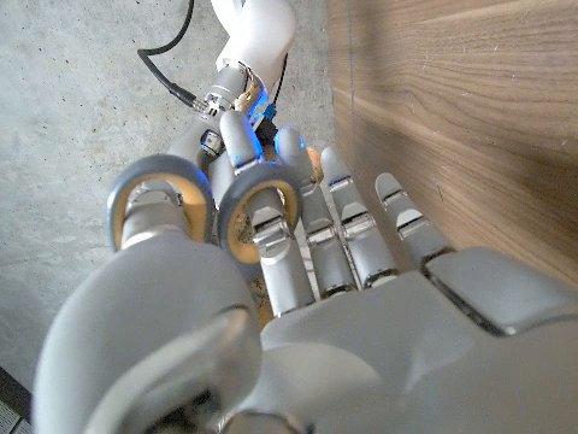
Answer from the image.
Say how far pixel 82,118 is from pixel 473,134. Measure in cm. 98.0 cm
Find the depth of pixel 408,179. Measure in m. 0.404 m
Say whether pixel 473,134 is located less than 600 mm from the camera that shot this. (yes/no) yes
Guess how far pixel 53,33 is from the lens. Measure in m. 0.733 m
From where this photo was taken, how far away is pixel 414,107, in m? 0.355 m
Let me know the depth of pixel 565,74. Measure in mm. 162 mm
